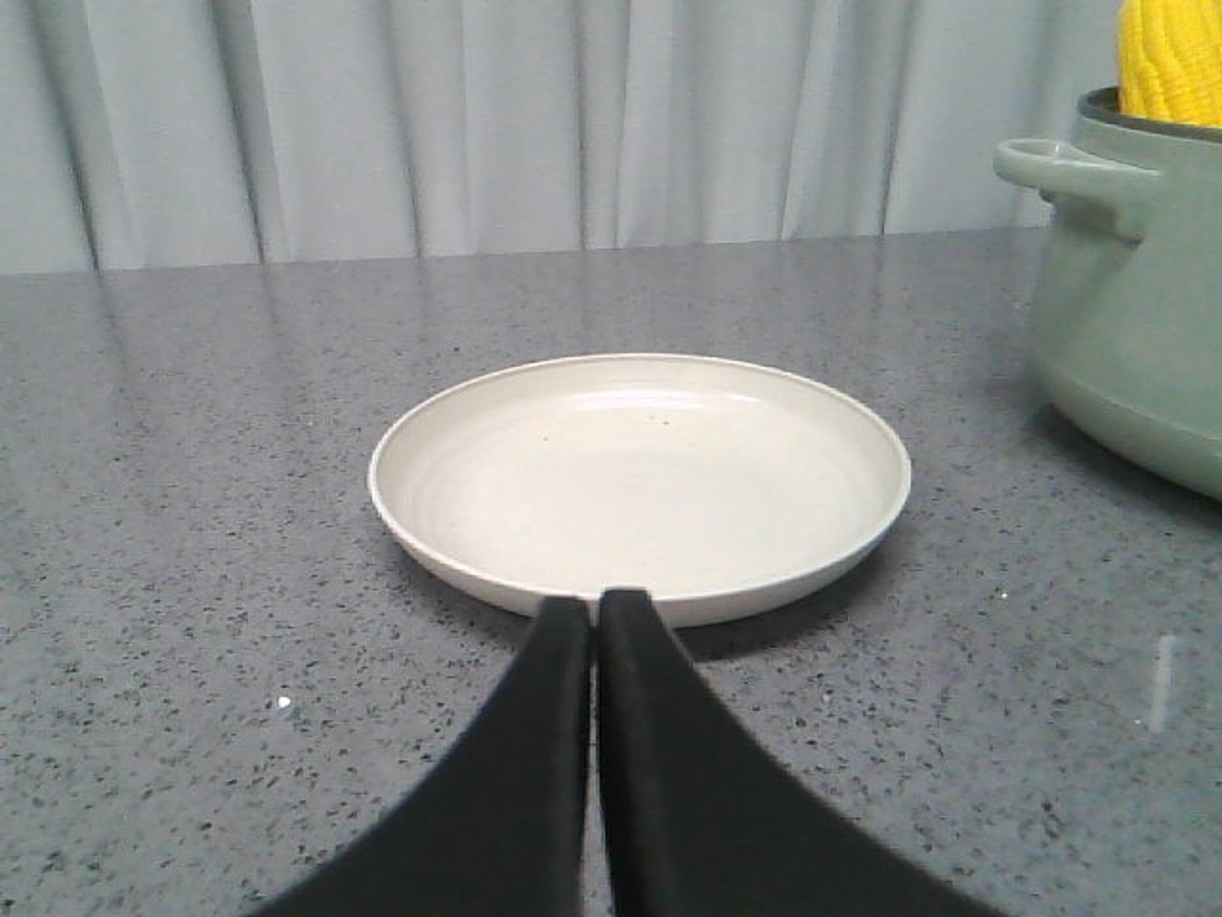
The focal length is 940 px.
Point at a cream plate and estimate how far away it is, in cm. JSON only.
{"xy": [718, 486], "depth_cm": 37.2}
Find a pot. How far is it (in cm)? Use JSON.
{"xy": [1127, 310], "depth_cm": 34.4}
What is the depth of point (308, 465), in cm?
41.6
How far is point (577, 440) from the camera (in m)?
0.408
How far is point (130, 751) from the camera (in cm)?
26.0
